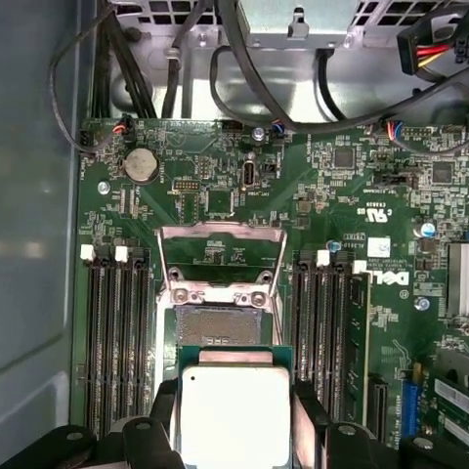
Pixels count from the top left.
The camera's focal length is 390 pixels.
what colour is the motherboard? The motherboard is green.
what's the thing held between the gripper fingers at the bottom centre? It's a CPU with a metal lid.
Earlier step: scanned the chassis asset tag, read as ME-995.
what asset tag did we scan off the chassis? ME-995
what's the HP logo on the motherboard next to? There's no HP logo visible; the board is marked DELL.
